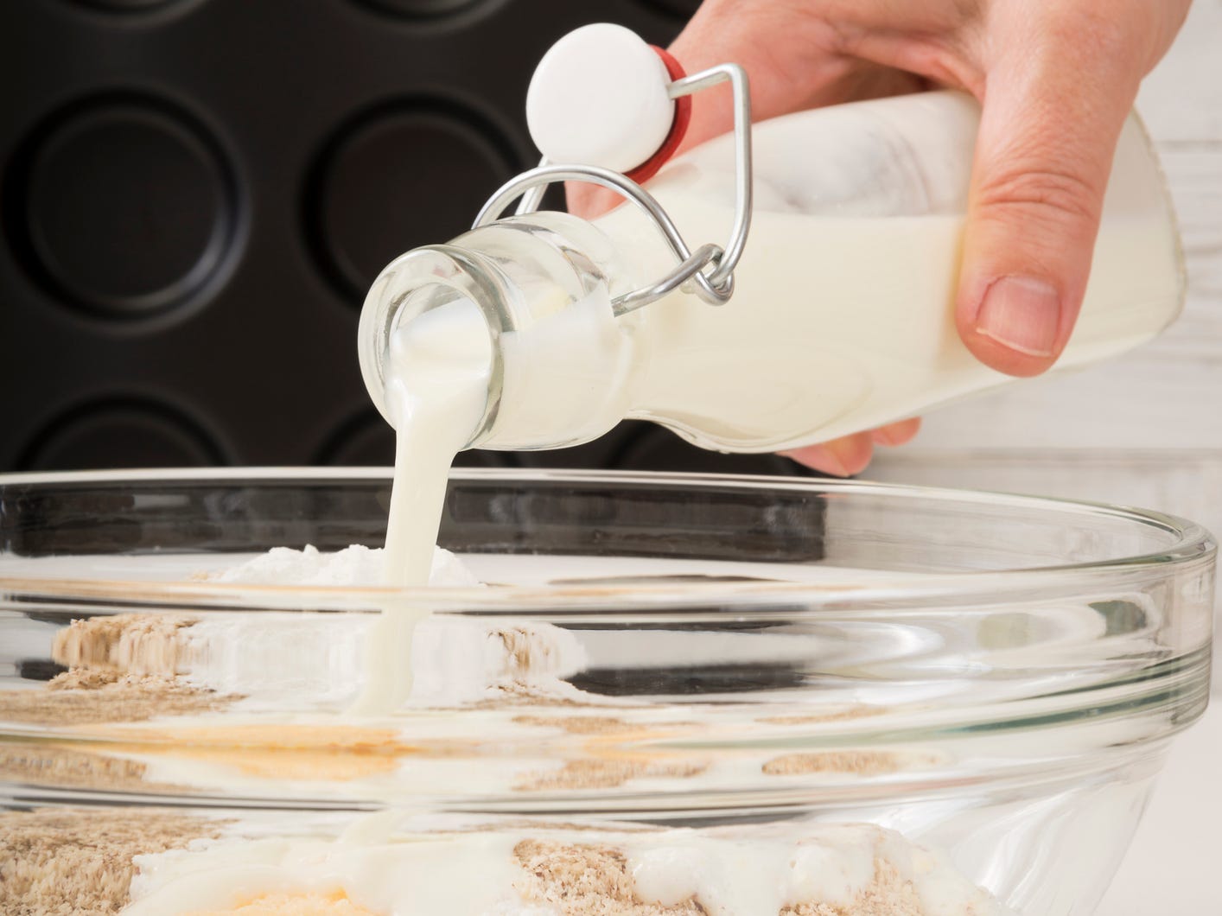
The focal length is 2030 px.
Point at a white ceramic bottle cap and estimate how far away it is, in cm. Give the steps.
Pixel: (600, 99)
Endpoints: (528, 124), (669, 74)
Size in pixels = √((669 − 528)² + (124 − 74)²) = 150 px
Physical size ≈ 2.8 cm
Depth = focal length × physical size / size in pixels = 2030 × 2.8 / 150 = 37.9 cm
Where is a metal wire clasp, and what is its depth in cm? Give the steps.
Pixel: (692, 263)
Endpoints: (472, 227), (750, 188)
Size in pixels = √((750 − 472)² + (227 − 188)²) = 281 px
Physical size ≈ 4.8 cm
Depth = focal length × physical size / size in pixels = 2030 × 4.8 / 281 = 34.7 cm
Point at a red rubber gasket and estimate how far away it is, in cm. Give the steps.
Pixel: (676, 124)
Endpoints: (643, 183), (681, 64)
Size in pixels = √((681 − 643)² + (183 − 64)²) = 125 px
Physical size ≈ 2.4 cm
Depth = focal length × physical size / size in pixels = 2030 × 2.4 / 125 = 39.0 cm
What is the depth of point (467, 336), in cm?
33.8
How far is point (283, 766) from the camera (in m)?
0.283
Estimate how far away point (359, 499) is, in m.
0.463
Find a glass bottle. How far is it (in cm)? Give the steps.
Pixel: (787, 306)
Endpoints: (359, 348), (1172, 226)
Size in pixels = √((1172 − 359)² + (348 − 226)²) = 822 px
Physical size ≈ 15.3 cm
Depth = focal length × physical size / size in pixels = 2030 × 15.3 / 822 = 37.8 cm
